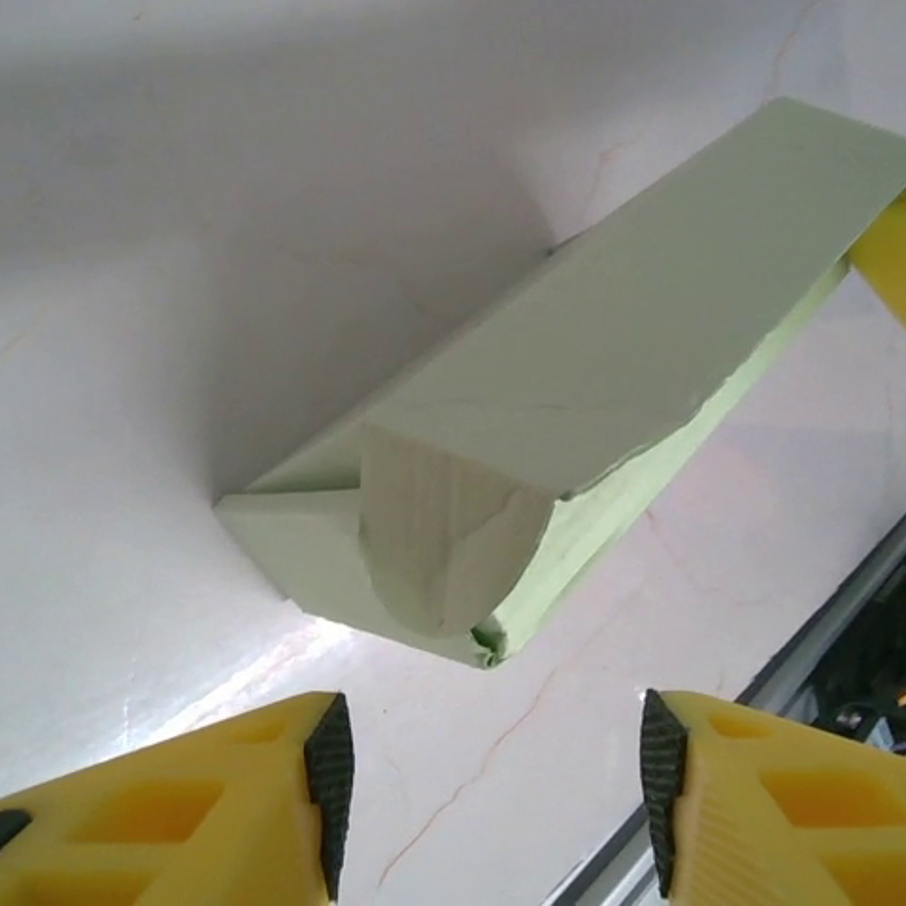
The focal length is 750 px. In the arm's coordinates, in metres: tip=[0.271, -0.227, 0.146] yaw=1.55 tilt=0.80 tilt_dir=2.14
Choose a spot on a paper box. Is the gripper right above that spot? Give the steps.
Paper box: pixel (618, 380)
Spot straight below the gripper: (172, 576)
Error right in the image ≈ 0.037 m
Error up in the image ≈ 0.046 m
Image right, in the arm's axes = (cos(yaw), sin(yaw)) = (cos(1.55), sin(1.55)) = (0.021, 1.000)
Image up, in the arm's axes = (-sin(yaw), cos(yaw)) = (-1.000, 0.021)
Move = error right × image right + error up × image up = 0.037 × (0.021, 1.000) + 0.046 × (-1.000, 0.021) = (-0.045, 0.038) m
Target = tip + move = (0.271, -0.227) + (-0.045, 0.038) = (0.226, -0.189) m
Length of the move = √((-0.045)² + 0.038²) = 0.059 m
Lined up (within 0.02 m)? 0.059 ≥ 0.02, so no
